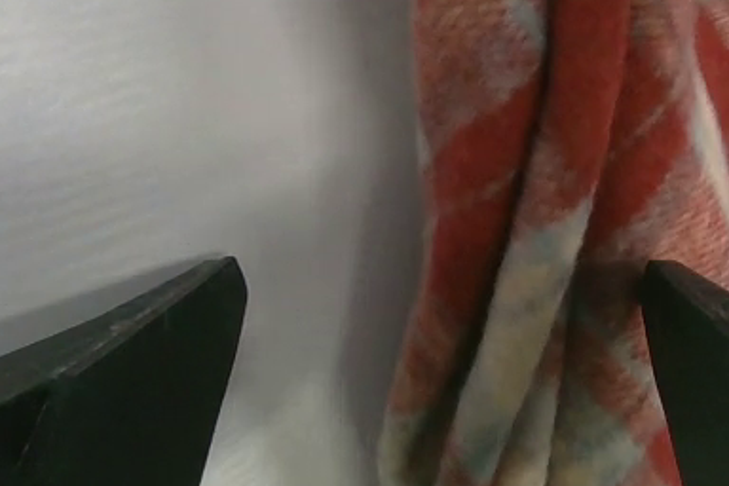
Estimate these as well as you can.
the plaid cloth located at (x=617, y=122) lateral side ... right
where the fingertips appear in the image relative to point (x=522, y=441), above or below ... above
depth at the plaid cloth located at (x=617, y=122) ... 124 millimeters
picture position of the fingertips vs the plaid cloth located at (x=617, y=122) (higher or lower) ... lower
